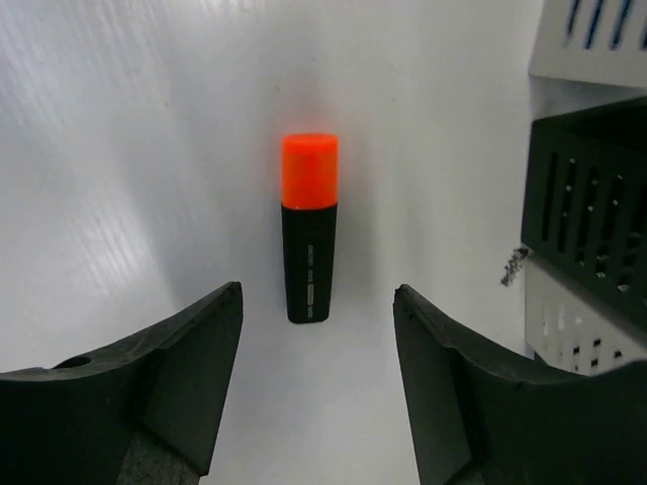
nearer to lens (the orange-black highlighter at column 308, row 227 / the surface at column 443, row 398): the surface at column 443, row 398
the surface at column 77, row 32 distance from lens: 152 millimetres
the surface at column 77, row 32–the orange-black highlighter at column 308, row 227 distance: 122 millimetres
